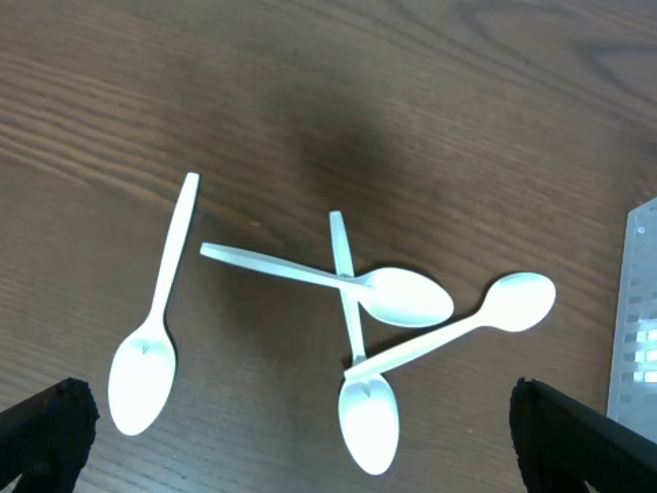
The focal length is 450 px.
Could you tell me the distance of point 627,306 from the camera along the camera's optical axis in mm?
327

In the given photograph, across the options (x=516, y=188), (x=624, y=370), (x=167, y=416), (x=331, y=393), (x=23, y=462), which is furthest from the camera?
(x=516, y=188)

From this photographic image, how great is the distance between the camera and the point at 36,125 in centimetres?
29.5

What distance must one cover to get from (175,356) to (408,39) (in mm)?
306

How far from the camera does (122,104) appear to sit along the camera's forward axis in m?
0.311

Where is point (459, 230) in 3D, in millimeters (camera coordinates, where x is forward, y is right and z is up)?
(329, 94, 11)

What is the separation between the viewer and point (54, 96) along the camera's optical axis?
0.303 m

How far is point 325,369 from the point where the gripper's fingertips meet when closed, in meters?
0.194

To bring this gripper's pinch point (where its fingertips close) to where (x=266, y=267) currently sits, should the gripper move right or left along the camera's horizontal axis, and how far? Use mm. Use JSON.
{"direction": "left", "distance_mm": 34}

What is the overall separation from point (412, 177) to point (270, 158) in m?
0.106

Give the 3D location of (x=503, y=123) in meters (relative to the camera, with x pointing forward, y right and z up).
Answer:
(0.364, 0.138, 0.098)

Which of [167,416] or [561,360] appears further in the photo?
[561,360]

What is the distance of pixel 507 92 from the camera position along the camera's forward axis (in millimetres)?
374

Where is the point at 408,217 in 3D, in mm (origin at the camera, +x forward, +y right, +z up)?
(325, 57, 21)

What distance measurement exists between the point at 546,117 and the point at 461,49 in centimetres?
8.9

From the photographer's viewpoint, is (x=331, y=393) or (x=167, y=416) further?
(x=331, y=393)

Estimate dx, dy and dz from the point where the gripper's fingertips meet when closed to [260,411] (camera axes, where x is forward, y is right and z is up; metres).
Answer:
(0.175, -0.034, -0.067)

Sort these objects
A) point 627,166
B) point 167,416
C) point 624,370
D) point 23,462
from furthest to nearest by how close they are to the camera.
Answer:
point 627,166
point 624,370
point 167,416
point 23,462

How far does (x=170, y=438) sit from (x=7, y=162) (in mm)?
213

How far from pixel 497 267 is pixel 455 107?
5.18 inches

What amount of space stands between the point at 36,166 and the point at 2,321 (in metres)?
0.105

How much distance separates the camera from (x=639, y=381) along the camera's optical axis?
291 millimetres

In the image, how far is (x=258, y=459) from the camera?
0.262 meters

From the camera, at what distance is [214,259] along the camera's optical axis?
291mm

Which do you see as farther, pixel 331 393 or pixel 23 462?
pixel 331 393

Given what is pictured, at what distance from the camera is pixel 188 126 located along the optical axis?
0.315 metres

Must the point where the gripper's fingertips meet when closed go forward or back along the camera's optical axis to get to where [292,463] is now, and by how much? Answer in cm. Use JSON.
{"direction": "forward", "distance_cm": 17.0}
